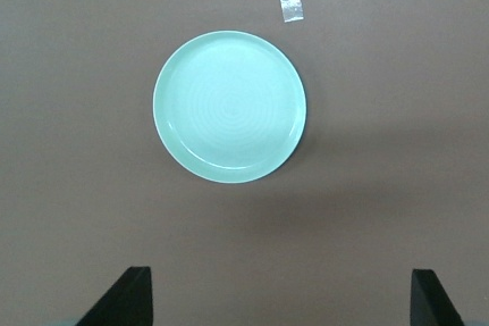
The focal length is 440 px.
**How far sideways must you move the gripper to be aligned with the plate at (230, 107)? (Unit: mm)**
Estimate: 88 mm to the left.

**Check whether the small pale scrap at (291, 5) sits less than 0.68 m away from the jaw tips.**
Yes

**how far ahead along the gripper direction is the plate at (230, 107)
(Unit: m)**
It's 0.379 m.

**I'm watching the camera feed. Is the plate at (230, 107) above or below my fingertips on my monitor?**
The plate at (230, 107) appears above the fingertips in the picture.

